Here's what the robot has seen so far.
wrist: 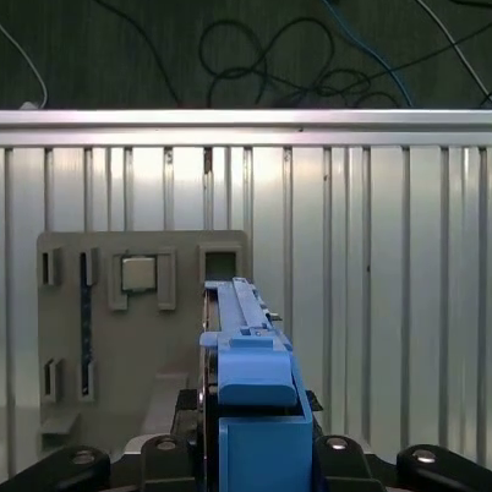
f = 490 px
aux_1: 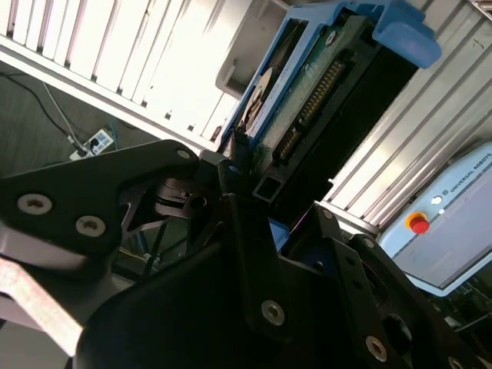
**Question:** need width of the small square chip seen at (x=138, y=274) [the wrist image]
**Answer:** 1.3 inches.

